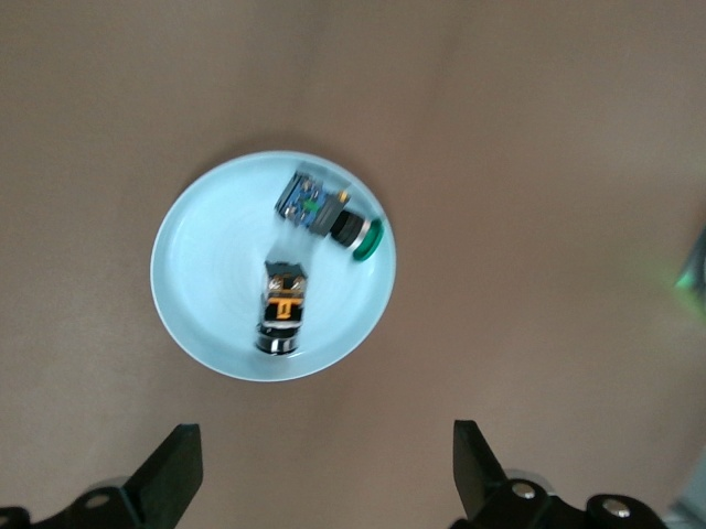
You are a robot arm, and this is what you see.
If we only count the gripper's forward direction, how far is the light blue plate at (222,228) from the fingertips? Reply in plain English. Moving straight along its axis, the tool tip reaches the level of the light blue plate at (222,228) after 16.0 centimetres.
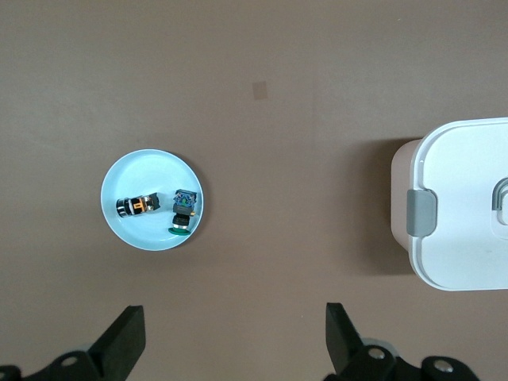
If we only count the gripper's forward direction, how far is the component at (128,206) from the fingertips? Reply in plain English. Moving straight along its axis, the tool tip reaches the level of the component at (128,206) after 36.9 centimetres.
